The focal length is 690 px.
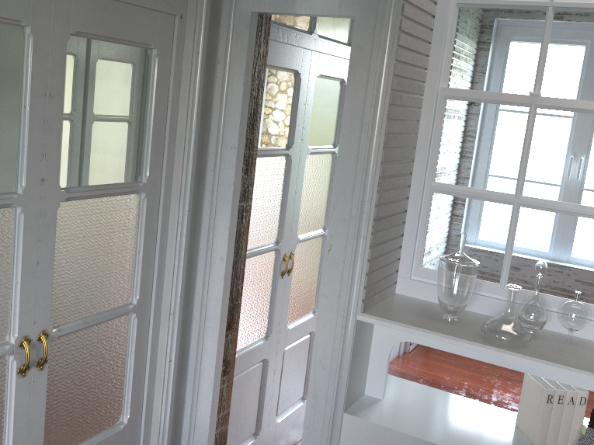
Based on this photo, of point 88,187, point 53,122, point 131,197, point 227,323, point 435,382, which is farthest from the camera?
point 435,382

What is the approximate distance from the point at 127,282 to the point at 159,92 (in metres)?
0.63

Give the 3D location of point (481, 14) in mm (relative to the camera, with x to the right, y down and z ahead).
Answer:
(617, -696, 2308)

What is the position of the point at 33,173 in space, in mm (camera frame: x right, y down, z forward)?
(-698, -130, 1799)

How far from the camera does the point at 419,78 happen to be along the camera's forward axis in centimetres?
232

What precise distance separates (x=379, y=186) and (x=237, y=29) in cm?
73

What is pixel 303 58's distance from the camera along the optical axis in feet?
10.0

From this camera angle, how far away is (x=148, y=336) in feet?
7.87

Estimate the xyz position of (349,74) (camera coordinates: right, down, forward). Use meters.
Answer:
(0.16, -0.47, 2.16)

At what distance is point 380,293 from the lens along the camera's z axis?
2.37m

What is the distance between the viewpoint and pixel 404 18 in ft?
6.90

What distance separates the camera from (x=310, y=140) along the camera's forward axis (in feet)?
10.8

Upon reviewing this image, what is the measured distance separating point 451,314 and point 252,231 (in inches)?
40.1

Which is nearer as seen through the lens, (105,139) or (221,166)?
(105,139)

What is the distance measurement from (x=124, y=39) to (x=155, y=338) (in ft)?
3.40

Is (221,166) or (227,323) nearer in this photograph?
(221,166)

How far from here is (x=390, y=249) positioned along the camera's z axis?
93.6 inches

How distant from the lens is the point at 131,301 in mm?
2298

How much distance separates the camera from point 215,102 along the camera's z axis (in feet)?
7.78

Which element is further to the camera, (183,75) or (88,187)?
(183,75)

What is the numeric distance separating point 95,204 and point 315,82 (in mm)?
1502

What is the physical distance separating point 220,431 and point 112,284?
0.89m

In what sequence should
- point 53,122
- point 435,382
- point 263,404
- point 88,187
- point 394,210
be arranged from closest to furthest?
point 53,122, point 88,187, point 394,210, point 263,404, point 435,382
